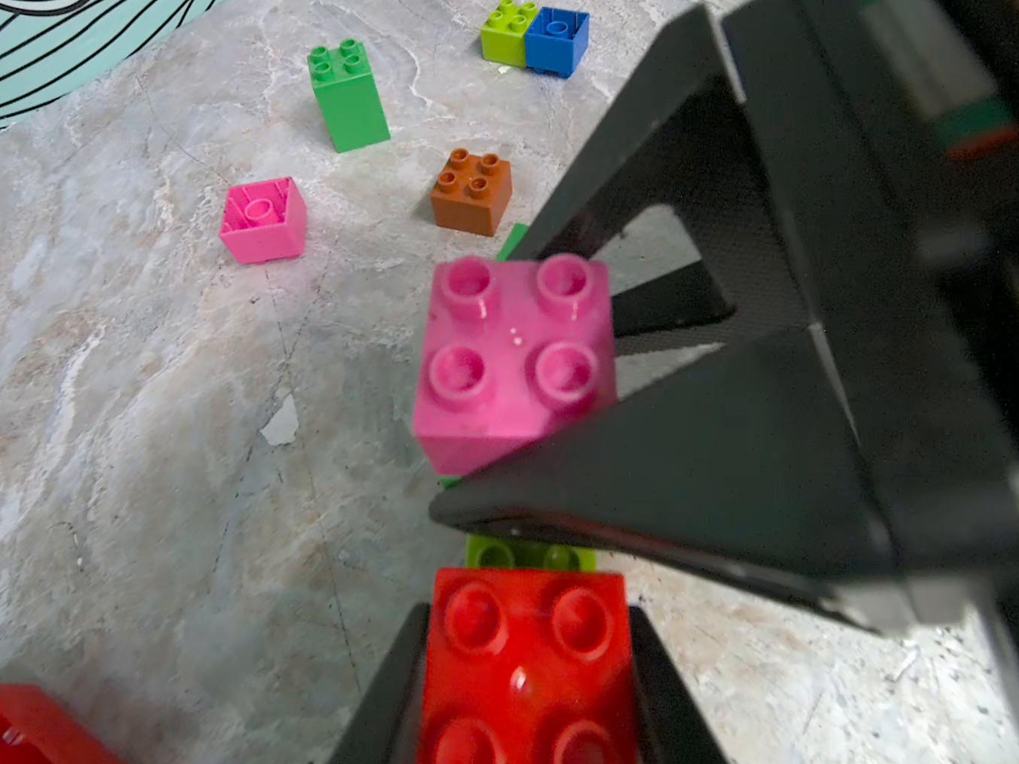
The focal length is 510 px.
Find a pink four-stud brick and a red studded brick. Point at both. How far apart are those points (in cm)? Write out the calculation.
Pink four-stud brick: at (517, 357), depth ≈ 8.1 cm
Red studded brick: at (528, 681), depth ≈ 7.5 cm
Difference across the image ≈ 4.4 cm
Depth difference = 8.1 - 7.5 = 0.6 cm
Total distance = sqrt(difference across the image^2 + depth difference^2) = sqrt(4.4^2 + 0.6^2) = 4.4 cm
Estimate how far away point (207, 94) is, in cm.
34.5
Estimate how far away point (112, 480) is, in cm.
20.2
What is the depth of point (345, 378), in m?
0.220
